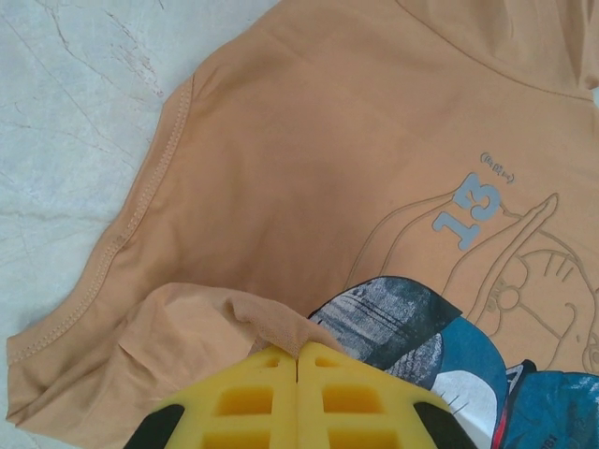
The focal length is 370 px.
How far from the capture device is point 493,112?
0.229 m

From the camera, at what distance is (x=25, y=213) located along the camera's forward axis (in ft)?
0.670

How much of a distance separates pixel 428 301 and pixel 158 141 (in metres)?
0.187

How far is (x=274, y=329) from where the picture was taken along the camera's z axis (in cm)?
9.3

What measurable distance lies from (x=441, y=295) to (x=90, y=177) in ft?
0.725

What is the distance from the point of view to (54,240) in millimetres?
206

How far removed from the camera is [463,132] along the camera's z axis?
0.228 meters

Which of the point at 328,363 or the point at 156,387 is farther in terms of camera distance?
the point at 156,387

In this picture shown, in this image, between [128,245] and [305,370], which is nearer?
[305,370]

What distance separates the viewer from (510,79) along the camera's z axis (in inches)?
9.04

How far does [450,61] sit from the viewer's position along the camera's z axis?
0.225m

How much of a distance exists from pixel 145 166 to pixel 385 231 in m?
0.146

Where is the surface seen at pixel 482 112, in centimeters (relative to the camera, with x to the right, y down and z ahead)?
(11.8, -7.1, 22.8)

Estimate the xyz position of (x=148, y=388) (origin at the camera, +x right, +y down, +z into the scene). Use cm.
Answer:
(-8.1, 9.0, 20.2)

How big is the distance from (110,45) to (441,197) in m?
0.214

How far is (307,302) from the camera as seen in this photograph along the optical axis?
0.222 m

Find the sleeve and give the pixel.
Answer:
(253, 324)
